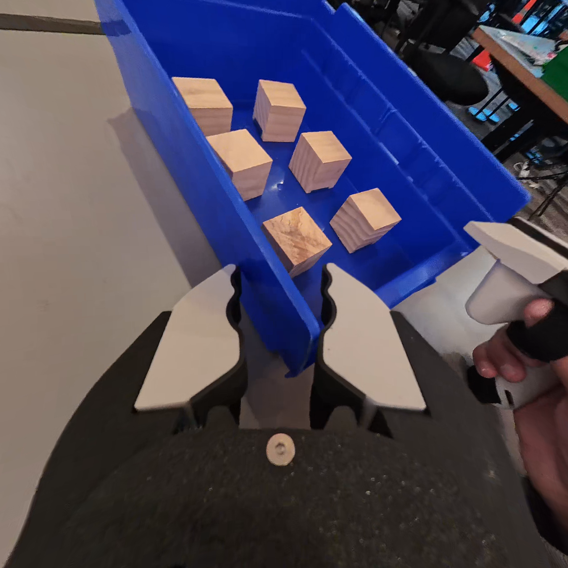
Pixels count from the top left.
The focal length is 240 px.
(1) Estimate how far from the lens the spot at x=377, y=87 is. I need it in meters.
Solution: Its depth is about 0.226 meters.
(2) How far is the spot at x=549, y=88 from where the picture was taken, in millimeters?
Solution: Roughly 858 millimeters from the viewpoint.
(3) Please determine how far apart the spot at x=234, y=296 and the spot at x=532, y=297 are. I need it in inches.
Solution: Roughly 7.2 inches.
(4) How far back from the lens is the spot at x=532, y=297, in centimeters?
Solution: 14.8 centimeters, roughly.
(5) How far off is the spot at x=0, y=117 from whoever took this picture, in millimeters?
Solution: That's 182 millimeters.
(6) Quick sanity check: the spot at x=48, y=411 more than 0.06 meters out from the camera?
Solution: yes
